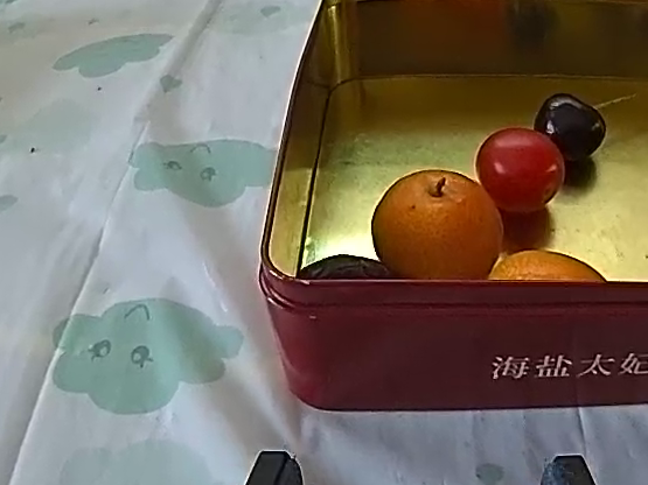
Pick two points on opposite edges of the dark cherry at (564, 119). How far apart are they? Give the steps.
Physical size ~ 2.8 cm
Opposite edges: (545, 100), (596, 151)
Size in the image = sqrt((596 - 545)**2 + (151 - 100)**2) = 72 px
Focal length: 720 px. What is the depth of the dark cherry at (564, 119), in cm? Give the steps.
Distance from the camera = focal length * physical size / size in the image = 720 * 2.8 / 72 = 28.0 cm
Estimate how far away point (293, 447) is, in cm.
19.5
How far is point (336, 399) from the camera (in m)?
0.199
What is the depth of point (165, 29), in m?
0.371
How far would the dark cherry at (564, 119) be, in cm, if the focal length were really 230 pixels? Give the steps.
Distance from the camera = focal length * physical size / size in the image = 230 * 2.8 / 72 = 8.9 cm
